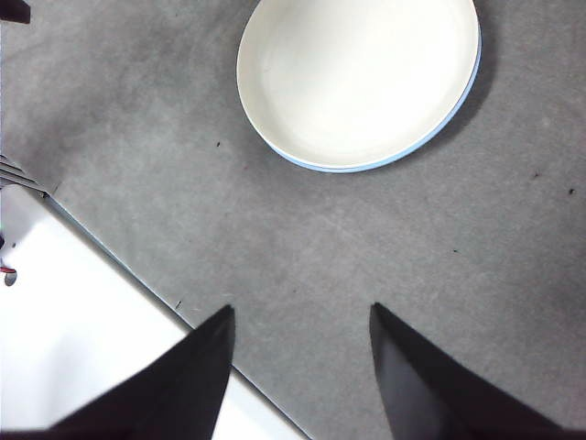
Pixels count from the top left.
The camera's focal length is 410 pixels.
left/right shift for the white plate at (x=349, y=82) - right by 0.043 metres
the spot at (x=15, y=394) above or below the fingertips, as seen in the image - below
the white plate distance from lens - 0.368 metres
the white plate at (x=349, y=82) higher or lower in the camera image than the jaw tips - higher
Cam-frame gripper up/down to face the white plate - up
